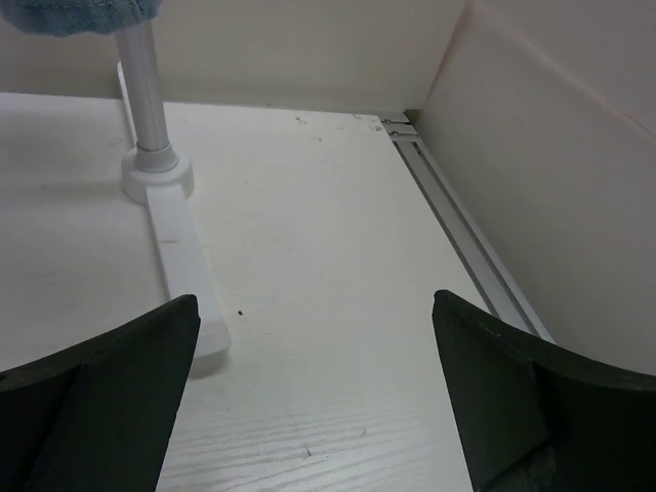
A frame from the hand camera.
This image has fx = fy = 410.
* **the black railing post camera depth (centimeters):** No black railing post visible
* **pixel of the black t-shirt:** Black t-shirt not visible
